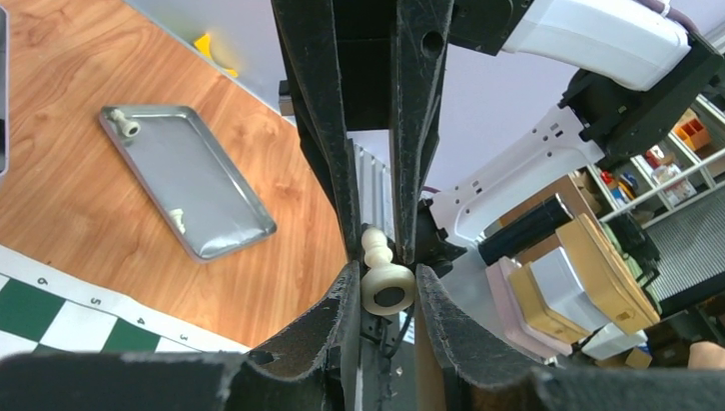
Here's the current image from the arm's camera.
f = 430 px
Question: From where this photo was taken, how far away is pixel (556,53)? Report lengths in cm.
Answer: 32.0 centimeters

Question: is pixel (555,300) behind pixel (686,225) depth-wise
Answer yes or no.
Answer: No

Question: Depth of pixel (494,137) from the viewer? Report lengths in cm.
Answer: 82.0 centimeters

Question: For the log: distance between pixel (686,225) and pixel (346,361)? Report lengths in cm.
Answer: 486.1 centimeters

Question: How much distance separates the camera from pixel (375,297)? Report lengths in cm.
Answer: 14.1 centimeters

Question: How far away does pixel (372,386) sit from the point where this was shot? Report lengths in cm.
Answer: 49.6 centimeters

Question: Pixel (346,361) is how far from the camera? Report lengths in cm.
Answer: 7.9 centimeters

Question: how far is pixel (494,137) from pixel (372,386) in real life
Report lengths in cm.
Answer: 53.0 centimeters

